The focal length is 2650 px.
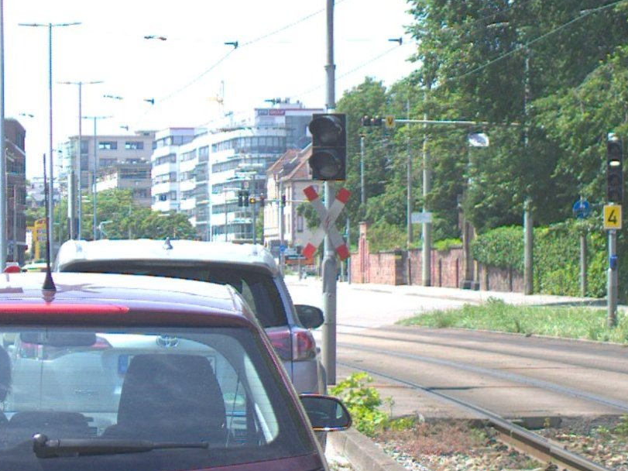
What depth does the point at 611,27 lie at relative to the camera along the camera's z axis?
239 feet

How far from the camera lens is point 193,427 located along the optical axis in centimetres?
667

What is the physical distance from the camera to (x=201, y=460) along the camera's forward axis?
7.42m

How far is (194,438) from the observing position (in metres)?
6.64

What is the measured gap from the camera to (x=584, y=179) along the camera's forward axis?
79546 mm

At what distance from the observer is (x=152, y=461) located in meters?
6.29
